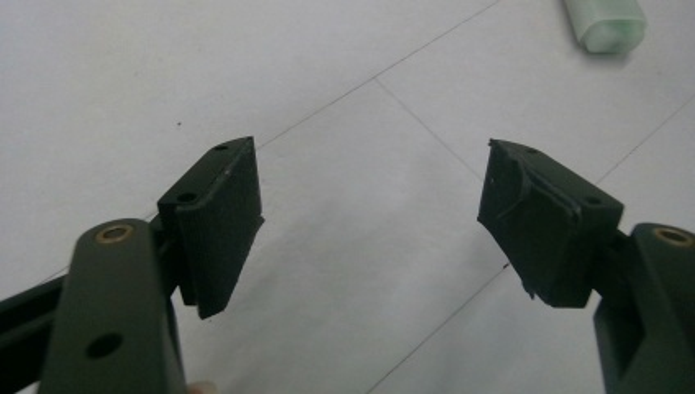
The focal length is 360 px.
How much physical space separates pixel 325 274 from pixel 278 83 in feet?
0.287

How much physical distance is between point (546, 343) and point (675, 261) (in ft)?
0.192

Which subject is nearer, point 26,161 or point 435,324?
point 435,324

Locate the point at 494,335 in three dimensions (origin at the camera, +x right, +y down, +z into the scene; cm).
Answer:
(4.6, 4.3, 11.1)

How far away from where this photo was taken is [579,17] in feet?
0.514

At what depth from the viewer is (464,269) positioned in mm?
120

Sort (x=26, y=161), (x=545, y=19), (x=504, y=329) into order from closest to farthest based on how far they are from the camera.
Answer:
1. (x=504, y=329)
2. (x=26, y=161)
3. (x=545, y=19)

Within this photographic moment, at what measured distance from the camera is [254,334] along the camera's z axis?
0.111 m

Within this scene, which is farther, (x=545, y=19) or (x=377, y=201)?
(x=545, y=19)

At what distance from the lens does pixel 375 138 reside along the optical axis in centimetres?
14.3

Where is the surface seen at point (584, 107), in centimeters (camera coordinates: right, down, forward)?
(10.0, -3.8, 14.9)

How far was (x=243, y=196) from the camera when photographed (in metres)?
0.097

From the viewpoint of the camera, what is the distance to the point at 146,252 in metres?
0.068

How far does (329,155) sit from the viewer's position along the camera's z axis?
14.0 centimetres

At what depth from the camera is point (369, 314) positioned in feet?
0.373

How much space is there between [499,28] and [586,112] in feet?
0.186

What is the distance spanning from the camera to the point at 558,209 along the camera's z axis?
0.245 ft

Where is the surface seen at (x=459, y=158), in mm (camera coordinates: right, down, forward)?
(44, -15, 139)

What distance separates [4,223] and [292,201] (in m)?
0.104

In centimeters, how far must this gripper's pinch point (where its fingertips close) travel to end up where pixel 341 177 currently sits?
2.9

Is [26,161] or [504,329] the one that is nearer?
[504,329]

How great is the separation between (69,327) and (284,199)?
0.083 m

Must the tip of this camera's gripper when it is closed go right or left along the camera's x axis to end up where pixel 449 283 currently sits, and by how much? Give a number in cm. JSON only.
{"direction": "right", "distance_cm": 2.9}

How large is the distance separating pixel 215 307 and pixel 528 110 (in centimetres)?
14.0

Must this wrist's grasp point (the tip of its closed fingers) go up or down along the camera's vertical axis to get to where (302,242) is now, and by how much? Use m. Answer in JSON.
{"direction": "down", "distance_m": 0.020}

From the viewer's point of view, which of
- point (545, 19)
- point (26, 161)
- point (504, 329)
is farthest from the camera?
point (545, 19)

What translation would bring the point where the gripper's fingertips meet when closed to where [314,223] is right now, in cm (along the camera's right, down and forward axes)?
(-1.7, 1.4, 1.9)
